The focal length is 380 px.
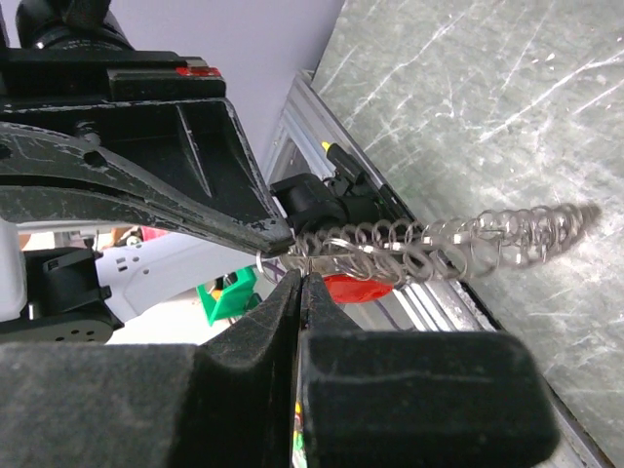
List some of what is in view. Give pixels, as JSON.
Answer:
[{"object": "ring", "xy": [458, 238]}]

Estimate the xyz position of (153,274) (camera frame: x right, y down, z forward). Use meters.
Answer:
(-0.160, 0.042, 0.369)

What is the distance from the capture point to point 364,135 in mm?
536

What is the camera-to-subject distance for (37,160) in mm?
145

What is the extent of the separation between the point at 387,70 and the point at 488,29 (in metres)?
0.139

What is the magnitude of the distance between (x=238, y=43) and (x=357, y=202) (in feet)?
1.015

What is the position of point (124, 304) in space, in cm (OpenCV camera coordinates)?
(-18.8, 7.1, 36.7)

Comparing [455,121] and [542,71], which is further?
[455,121]

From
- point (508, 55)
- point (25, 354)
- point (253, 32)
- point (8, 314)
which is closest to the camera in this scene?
point (25, 354)

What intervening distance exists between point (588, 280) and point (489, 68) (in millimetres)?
220

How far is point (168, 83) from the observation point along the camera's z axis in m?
0.168

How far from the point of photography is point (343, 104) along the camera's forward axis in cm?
56.5

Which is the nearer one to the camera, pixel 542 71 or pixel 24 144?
pixel 24 144

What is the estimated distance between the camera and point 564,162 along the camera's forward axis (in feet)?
1.091

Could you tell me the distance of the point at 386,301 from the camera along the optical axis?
53.1 centimetres

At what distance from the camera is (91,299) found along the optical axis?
0.345 metres

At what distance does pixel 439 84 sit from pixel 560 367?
0.313 m

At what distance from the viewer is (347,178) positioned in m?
0.548
